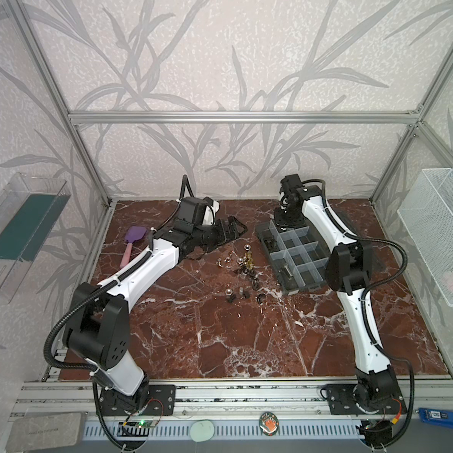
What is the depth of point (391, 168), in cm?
112.5
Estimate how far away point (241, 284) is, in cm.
98.2
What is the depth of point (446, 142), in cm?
88.1
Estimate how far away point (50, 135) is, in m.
0.905
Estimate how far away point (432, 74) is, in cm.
88.3
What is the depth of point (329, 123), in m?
1.023
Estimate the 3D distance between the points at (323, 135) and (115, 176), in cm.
85.0
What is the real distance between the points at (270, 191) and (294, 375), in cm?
73.7
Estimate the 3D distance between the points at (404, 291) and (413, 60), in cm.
73.7
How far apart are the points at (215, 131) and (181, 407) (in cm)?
88.0
